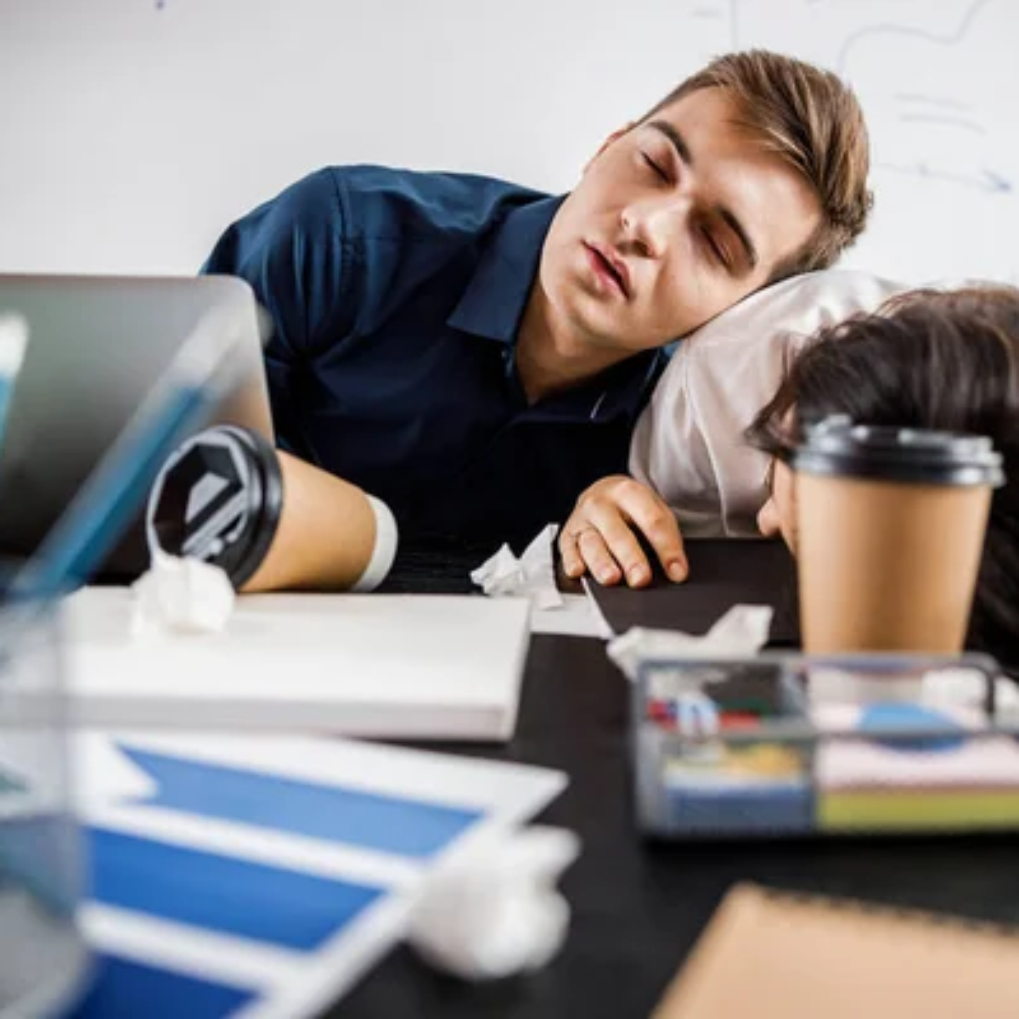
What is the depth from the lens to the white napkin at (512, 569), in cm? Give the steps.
Edge pixels: (470, 574), (555, 574)
Actual span across the view ≈ 5.4 cm
Span in the image = 555 − 470 = 85 px
Focal length ≈ 1190 px
Distance = focal length × actual span ÷ span in the image = 1190 × 5.4 ÷ 85 = 75.6 cm
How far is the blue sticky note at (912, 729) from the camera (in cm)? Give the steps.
Edge pixels: (859, 726), (965, 734)
Actual span across the view ≈ 3.7 cm
Span in the image = √((965 − 859)² + (734 − 726)²) = 106 px
Distance = focal length × actual span ÷ span in the image = 1190 × 3.7 ÷ 106 = 41.5 cm
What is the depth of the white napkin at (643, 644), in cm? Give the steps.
Edge pixels: (608, 656), (771, 625)
Actual span across the view ≈ 7.9 cm
Span in the image = √((771 − 608)² + (656 − 625)²) = 166 px
Distance = focal length × actual span ÷ span in the image = 1190 × 7.9 ÷ 166 = 56.6 cm
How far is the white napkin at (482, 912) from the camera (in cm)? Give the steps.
Edge pixels: (409, 919), (569, 918)
Actual span across the view ≈ 3.9 cm
Span in the image = √((569 − 409)² + (919 − 918)²) = 160 px
Distance = focal length × actual span ÷ span in the image = 1190 × 3.9 ÷ 160 = 29.0 cm
